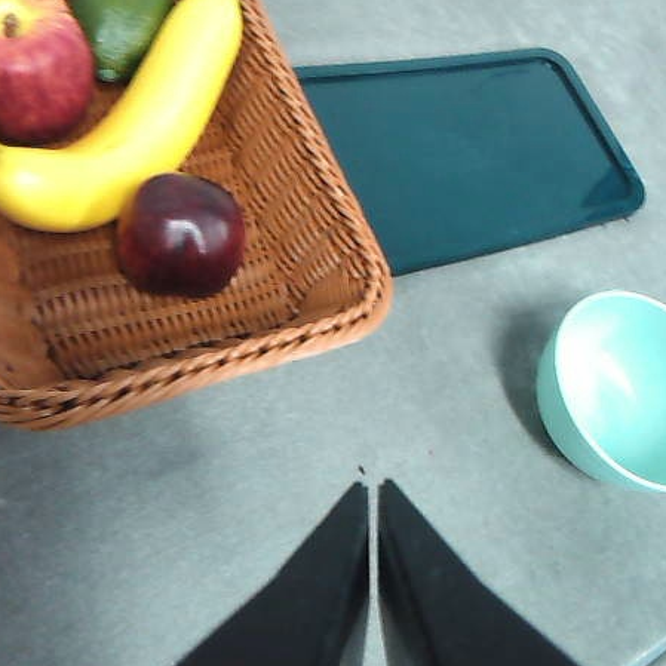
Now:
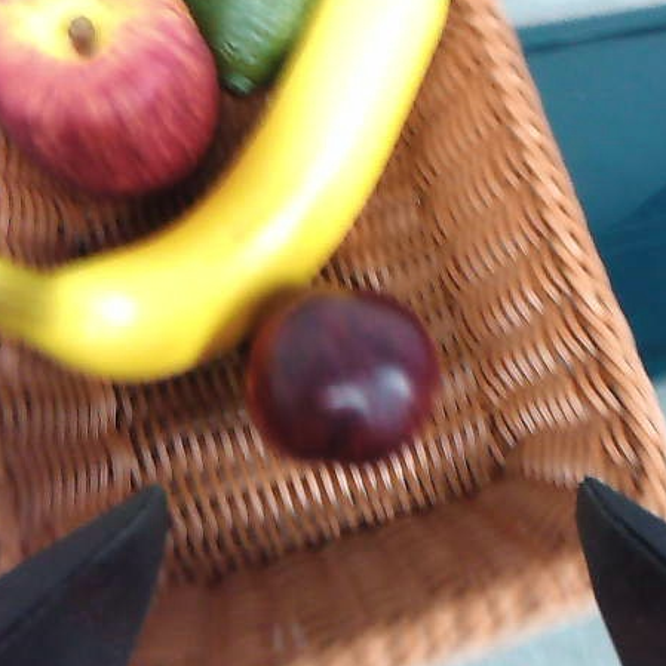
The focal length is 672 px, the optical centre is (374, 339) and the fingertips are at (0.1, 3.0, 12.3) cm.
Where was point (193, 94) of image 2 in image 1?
[81, 65]
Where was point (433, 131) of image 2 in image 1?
[238, 112]
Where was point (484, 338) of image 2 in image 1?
[279, 234]
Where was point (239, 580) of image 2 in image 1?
[116, 371]
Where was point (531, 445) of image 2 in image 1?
[311, 292]
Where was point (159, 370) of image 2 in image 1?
[60, 225]
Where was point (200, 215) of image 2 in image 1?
[86, 138]
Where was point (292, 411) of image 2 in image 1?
[151, 234]
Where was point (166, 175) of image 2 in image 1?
[61, 118]
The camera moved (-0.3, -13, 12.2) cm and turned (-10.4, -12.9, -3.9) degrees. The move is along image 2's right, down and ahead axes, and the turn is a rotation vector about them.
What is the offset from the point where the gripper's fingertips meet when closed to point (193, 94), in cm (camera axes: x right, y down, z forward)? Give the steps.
Same point in image 1: (81, 65)
Lens distortion: small
Without the rotation = (81, 65) rotated by (10.4, 12.9, 3.9) degrees = (252, -80)
Disparity in y = -80 - 94 = -174 px
Pixels from centre = -80 - 339 = -419 px
Depth = (focal length · move down - pixels from centre · move ahead) / disparity = (672 · (-13) - (-419) · 12.2) / (-174) = (-8736 - (-5111.8)) / (-174) = -3624.2 / (-174) = 20.8 cm
Right of the camera = (x - centre x) · depth / focal length = (193 - 374) · 20.8 / 672 = -5.6 cm
Down from the camera = (y - centre y) · depth / focal length = (94 - 339) · 20.8 / 672 = -7.6 cm
From the fingertips = (right, down, depth) - fingertips = (-5.6, -7.6, 20.8) - (0.1, 3.0, 12.3) = (-5.7, -10.6, 8.5) cm
Between the fingers? no
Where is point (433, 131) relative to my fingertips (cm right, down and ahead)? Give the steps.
Same point in image 1: (238, 112)
Lens distortion: small
Without the rotation = (238, 112) rotated by (10.4, 12.9, 3.9) degrees = (408, -33)
Disparity in y = -33 - 131 = -164 px
Pixels from centre = -33 - 339 = -372 px
Depth = (focal length · move down - pixels from centre · move ahead) / disparity = (672 · (-13) - (-372) · 12.2) / (-164) = (-8736 - (-4538.4)) / (-164) = -4197.6 / (-164) = 25.6 cm
Right of the camera = (x - centre x) · depth / focal length = (433 - 374) · 25.6 / 672 = 2.2 cm
Down from the camera = (y - centre y) · depth / focal length = (131 - 339) · 25.6 / 672 = -7.9 cm
From the fingertips = (right, down, depth) - fingertips = (2.2, -7.9, 25.6) - (0.1, 3.0, 12.3) = (2.1, -10.9, 13.3) cm
Between the fingers? no
